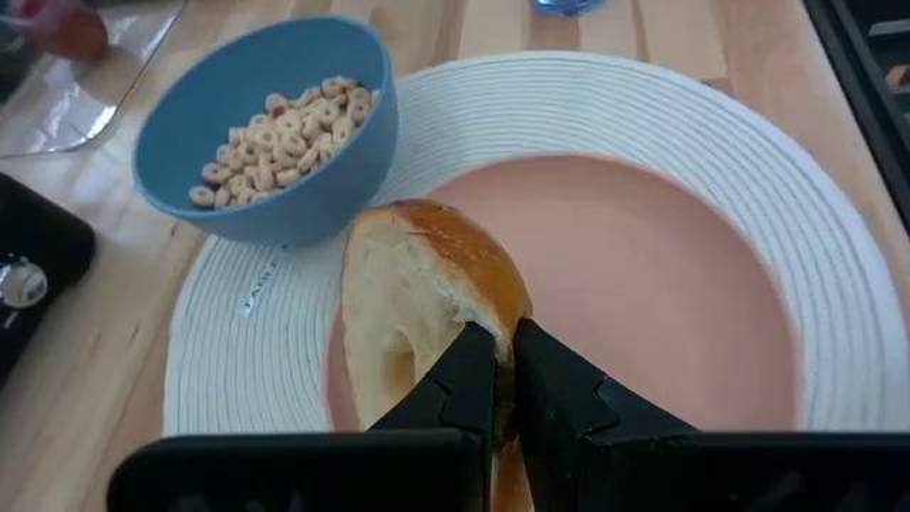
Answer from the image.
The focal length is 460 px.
To pick up the blue bowl, how wide is it across?
=> 5.9 inches
Tell me how far into the scene the blue bowl sits, measured from the camera.
=> 11.8 inches
